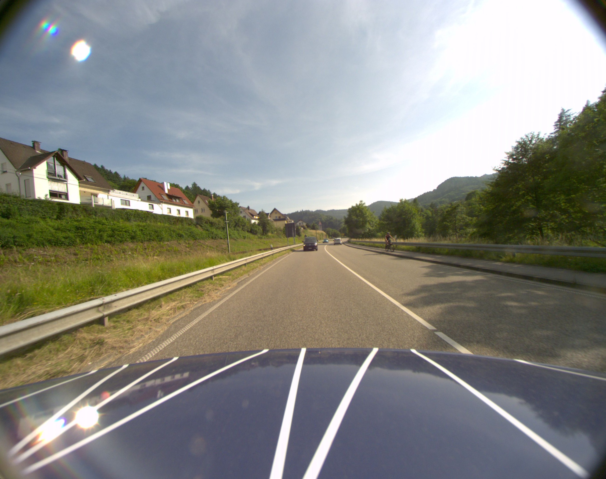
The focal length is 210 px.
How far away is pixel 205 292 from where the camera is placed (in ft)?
21.0

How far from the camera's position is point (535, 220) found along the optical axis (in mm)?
17042

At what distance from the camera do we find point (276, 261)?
16758 mm

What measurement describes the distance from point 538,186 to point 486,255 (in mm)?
12719

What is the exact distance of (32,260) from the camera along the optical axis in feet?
53.7

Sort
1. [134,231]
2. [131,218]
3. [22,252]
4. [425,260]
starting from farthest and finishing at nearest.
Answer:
[131,218]
[134,231]
[22,252]
[425,260]

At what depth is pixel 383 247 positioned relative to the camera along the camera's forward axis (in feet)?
68.8

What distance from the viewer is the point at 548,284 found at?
6210 millimetres

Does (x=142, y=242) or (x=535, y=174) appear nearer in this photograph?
(x=535, y=174)

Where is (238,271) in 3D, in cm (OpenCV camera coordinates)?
(-322, 142, 1038)

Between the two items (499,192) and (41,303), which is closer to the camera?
(41,303)

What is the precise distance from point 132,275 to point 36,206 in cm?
2515

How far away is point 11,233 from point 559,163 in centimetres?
3934

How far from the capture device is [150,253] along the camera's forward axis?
25961mm

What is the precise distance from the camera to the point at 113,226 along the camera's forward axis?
2489cm

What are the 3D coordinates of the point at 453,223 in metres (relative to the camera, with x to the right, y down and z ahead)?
(29.50, -3.58, 42.09)

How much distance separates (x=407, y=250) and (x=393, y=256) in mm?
1974

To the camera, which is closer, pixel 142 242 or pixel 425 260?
pixel 425 260

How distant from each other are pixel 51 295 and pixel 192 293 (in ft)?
8.90

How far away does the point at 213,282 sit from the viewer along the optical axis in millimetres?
7526

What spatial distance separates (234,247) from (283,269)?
31.8m

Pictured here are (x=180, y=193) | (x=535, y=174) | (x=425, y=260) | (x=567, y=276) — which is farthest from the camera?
(x=180, y=193)

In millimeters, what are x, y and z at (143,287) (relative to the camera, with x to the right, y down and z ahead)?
(-4706, 1328, 6222)
